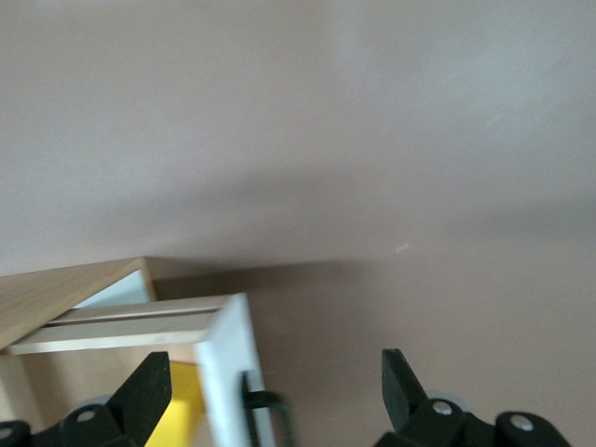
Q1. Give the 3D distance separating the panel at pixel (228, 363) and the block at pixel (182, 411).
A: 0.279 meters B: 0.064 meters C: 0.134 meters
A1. B

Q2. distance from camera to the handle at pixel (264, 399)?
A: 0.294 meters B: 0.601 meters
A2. A

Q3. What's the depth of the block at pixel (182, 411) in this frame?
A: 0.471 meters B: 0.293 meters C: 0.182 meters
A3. B

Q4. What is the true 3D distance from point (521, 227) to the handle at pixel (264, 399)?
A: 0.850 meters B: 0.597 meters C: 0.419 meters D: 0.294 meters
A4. D

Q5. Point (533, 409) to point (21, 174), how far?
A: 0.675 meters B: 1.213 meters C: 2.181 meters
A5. A

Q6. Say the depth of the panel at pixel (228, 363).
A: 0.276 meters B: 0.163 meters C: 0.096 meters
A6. A

